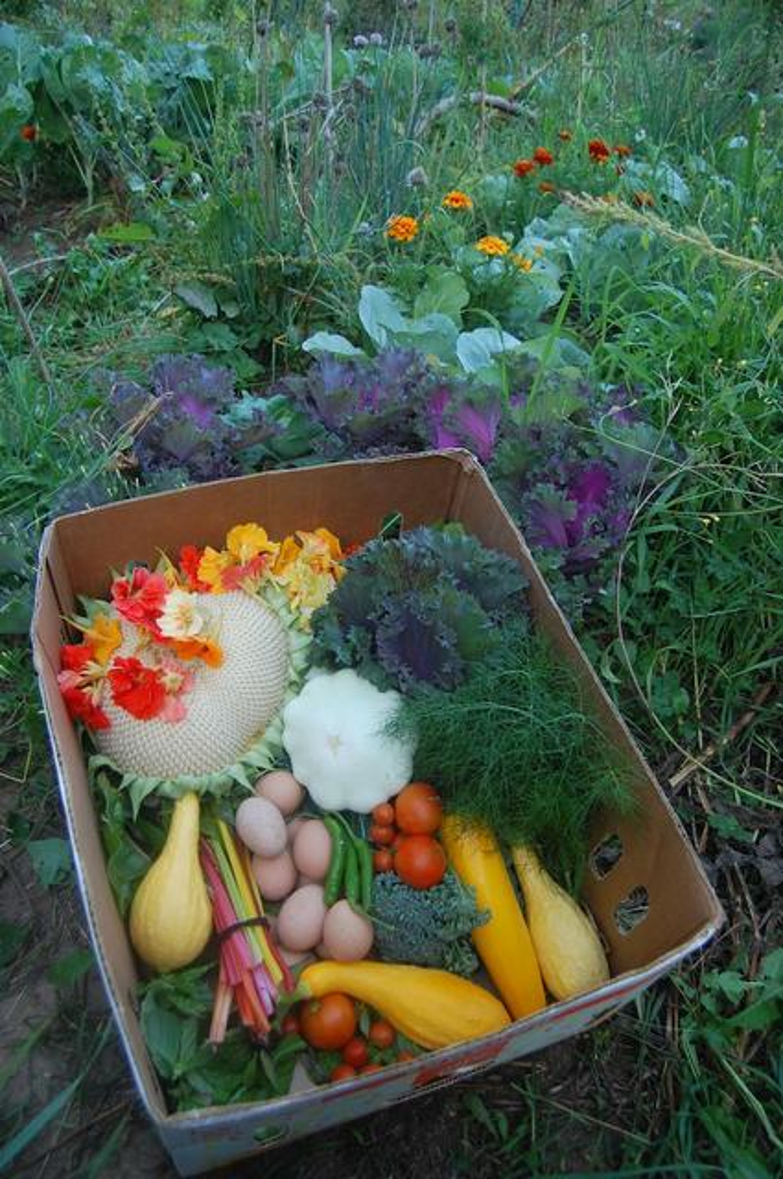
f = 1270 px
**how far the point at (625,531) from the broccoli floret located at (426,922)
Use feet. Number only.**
1.6

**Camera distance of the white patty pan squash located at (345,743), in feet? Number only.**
4.0

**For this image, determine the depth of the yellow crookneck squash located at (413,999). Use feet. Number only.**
3.6

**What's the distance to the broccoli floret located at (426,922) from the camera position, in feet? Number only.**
3.8

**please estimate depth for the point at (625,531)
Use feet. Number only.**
4.6

